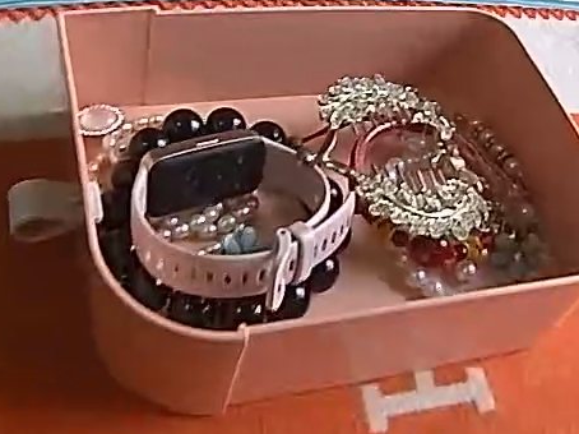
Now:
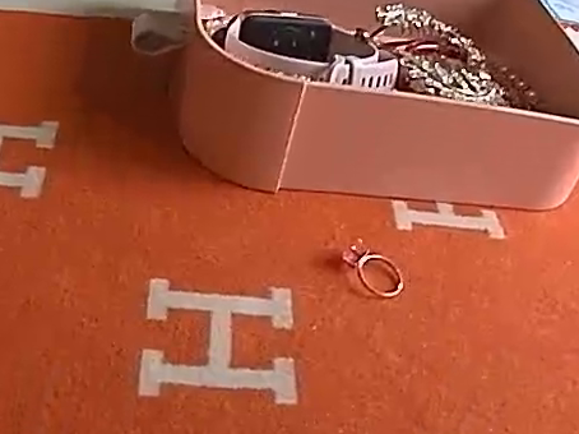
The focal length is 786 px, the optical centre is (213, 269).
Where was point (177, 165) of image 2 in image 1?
[99, 397]
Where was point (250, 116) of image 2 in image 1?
[183, 358]
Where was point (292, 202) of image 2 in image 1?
[243, 424]
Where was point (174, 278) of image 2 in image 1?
out of view
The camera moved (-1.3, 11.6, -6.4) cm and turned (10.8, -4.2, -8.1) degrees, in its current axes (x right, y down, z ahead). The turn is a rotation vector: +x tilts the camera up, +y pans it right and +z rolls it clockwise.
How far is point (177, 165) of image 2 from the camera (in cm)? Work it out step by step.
In image 1: (99, 397)
Lens distortion: small
With the camera's turn undone = (99, 397) rotated by (-10.8, 4.2, 8.1) degrees = (125, 539)
Shift in y = 539 - 165 = 374 px
Pixels from centre = 539 - 269 = 270 px
Depth = (focal length * move down - pixels from centre * move ahead) / shift = (786 * 11.6 - 270 * (-6.4)) / 374 = (9117.6 - (-1728)) / 374 = 10845.6 / 374 = 29.0 cm
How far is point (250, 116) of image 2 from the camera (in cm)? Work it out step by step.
In image 1: (183, 358)
Lens distortion: small
With the camera's turn undone = (183, 358) rotated by (-10.8, 4.2, 8.1) degrees = (217, 511)
Shift in y = 511 - 116 = 395 px
Pixels from centre = 511 - 269 = 242 px
Depth = (focal length * move down - pixels from centre * move ahead) / shift = (786 * 11.6 - 242 * (-6.4)) / 395 = (9117.6 - (-1548.8)) / 395 = 10666.4 / 395 = 27.0 cm
